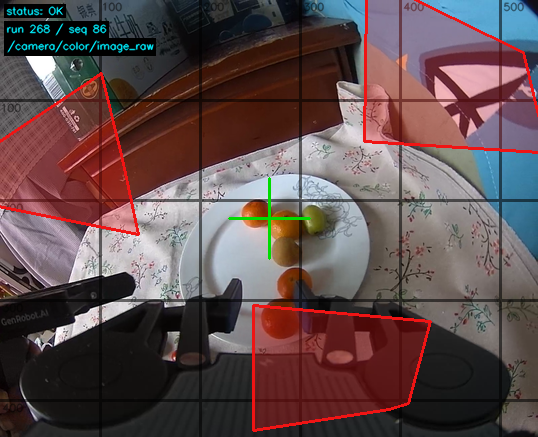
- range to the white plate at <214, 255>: 281 mm
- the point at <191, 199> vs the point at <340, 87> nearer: the point at <340, 87>
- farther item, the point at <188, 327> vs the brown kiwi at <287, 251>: the brown kiwi at <287, 251>
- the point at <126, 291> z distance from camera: 163 mm
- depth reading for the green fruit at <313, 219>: 242 mm
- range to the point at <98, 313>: 294 mm
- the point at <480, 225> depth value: 126 mm
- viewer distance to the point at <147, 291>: 288 mm
